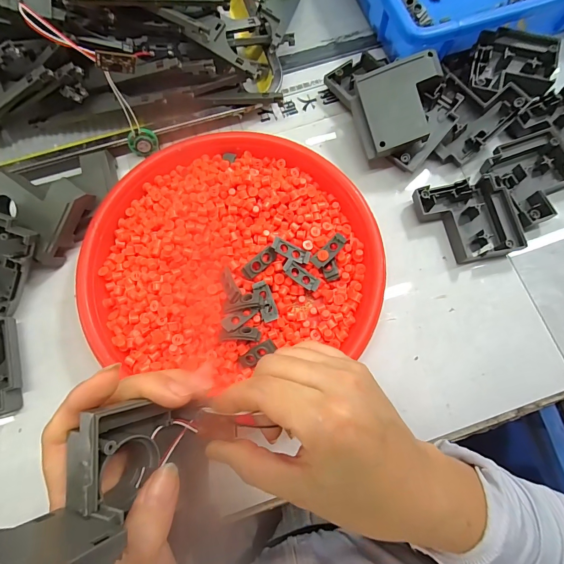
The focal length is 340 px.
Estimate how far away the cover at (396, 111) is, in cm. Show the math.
Opposite edges: (350, 108), (443, 75)
True size ≈ 9.1 cm
Size in the image = √((443 − 350)² + (108 − 75)²) = 99 px
Depth = focal length × true size ÷ size in the image = 340 × 9.1 ÷ 99 = 31.3 cm
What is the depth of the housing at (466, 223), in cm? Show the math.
Opposite edges: (418, 219), (511, 200)
True size ≈ 8.9 cm
Size in the image = √((511 − 418)² + (219 − 200)²) = 95 px
Depth = focal length × true size ÷ size in the image = 340 × 8.9 ÷ 95 = 31.9 cm
